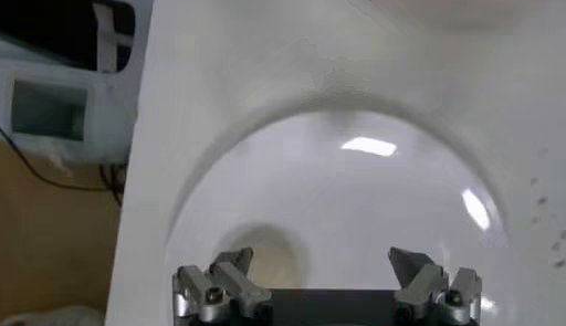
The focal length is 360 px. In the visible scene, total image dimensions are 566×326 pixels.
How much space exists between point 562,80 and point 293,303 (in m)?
0.367

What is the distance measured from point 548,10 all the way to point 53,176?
3.612 ft

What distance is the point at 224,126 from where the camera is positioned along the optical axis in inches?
13.80

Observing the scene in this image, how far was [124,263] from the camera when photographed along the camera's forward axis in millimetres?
344

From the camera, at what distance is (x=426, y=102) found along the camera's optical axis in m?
0.348

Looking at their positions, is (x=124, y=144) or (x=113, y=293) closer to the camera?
(x=113, y=293)

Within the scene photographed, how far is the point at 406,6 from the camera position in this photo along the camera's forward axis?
0.354 metres

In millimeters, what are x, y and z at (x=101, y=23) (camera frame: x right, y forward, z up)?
(-409, 843, 313)

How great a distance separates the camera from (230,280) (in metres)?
0.164

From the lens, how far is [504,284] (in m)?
0.327

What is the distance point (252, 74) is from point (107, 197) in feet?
2.868

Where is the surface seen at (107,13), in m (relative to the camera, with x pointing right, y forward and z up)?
(-0.398, 0.850, 0.339)

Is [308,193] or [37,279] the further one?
[37,279]

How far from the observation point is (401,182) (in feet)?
1.106

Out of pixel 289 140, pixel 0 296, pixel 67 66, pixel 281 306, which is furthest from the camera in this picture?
pixel 0 296

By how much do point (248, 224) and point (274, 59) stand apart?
0.528 ft

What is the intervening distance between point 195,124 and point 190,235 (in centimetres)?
10.5

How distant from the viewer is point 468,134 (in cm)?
34.6

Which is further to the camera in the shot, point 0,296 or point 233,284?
point 0,296

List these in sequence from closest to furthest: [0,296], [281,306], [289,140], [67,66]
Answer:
[281,306]
[289,140]
[67,66]
[0,296]

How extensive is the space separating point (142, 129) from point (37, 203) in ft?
3.077

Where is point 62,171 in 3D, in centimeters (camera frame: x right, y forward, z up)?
(-58.6, 99.6, -2.4)

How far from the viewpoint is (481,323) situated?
330 millimetres
